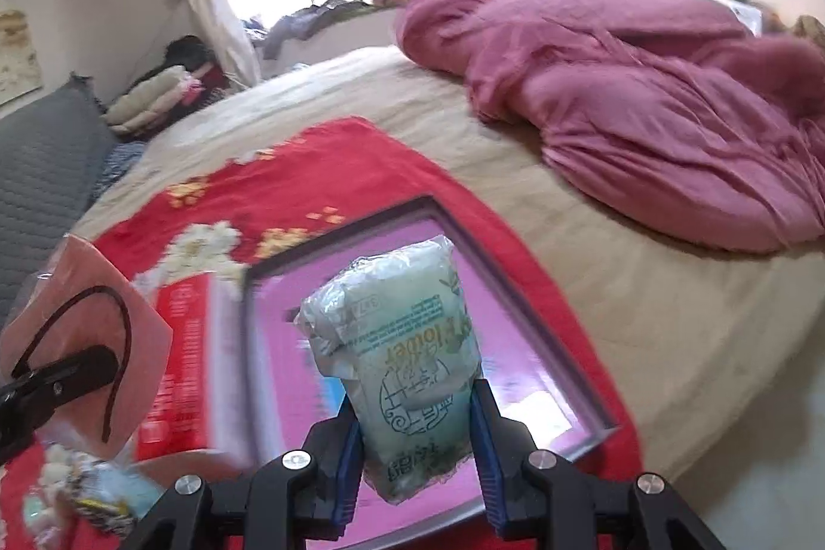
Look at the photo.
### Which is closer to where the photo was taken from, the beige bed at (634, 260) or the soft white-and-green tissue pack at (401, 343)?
The soft white-and-green tissue pack.

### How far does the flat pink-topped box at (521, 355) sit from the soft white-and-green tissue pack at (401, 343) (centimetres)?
Roughly 19 centimetres.

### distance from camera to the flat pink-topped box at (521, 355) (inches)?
Roughly 11 inches.

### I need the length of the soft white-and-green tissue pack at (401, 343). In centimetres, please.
Roughly 7 centimetres.

